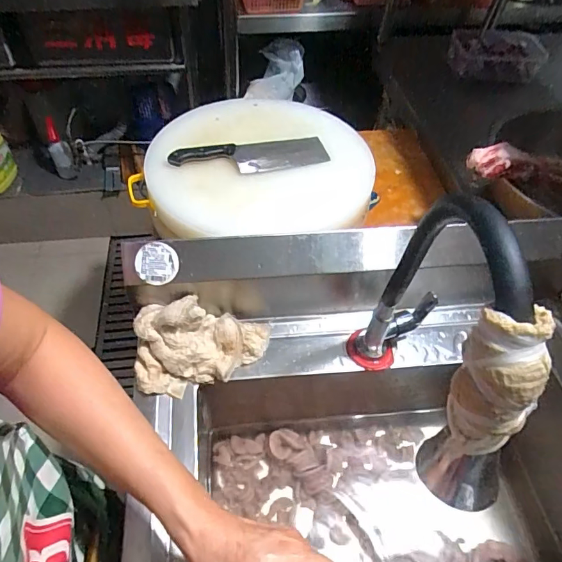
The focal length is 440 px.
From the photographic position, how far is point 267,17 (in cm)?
100.0

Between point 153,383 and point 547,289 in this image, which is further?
point 547,289

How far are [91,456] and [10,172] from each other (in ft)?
4.32

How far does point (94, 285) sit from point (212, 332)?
3.880 feet

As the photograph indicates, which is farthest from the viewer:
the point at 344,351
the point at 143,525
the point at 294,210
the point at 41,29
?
the point at 41,29

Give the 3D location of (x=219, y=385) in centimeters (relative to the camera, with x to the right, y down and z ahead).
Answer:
(-7.5, 12.4, 52.3)

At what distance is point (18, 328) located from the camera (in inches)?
12.88

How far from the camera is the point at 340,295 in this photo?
1.834 ft

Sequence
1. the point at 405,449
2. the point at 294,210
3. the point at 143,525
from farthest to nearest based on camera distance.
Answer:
1. the point at 294,210
2. the point at 405,449
3. the point at 143,525

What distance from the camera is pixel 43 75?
1020mm

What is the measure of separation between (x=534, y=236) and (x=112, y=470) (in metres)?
0.51

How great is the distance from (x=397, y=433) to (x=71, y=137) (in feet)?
4.08

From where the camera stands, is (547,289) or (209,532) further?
(547,289)

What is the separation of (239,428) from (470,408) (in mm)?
427

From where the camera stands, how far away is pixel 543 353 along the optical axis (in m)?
0.25

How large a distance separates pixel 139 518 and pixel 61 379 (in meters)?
0.18

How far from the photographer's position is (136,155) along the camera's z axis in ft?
4.66

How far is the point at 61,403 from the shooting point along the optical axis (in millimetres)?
330

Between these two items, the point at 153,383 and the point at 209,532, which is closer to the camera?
the point at 209,532

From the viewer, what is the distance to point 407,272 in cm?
43.0

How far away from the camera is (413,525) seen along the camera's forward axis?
1.978ft

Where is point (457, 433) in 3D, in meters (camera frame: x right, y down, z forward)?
(0.112, 0.097, 0.294)

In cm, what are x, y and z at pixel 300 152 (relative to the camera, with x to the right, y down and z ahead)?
(3.2, -22.5, 76.6)
